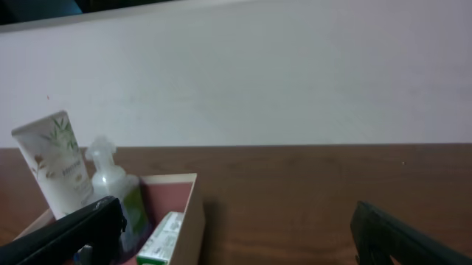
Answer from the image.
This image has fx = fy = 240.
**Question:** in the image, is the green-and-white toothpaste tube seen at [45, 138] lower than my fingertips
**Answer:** No.

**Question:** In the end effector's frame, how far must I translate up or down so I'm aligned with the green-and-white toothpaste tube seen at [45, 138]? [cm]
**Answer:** Go 5.2 centimetres down.

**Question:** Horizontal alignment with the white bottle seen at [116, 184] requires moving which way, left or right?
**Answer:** For the white bottle seen at [116, 184], it's left.

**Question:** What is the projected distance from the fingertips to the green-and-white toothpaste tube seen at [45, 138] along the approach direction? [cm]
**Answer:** Approximately 17.6 centimetres.

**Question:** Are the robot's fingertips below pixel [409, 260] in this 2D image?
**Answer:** No.

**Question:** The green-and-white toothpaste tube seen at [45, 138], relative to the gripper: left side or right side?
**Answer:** Pretty sure it's left.

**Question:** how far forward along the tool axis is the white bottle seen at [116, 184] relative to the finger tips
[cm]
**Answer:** Looks like 17.6 centimetres.

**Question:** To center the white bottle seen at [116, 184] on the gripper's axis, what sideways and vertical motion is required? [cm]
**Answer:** The gripper should go 15.1 centimetres left and 11.7 centimetres down.

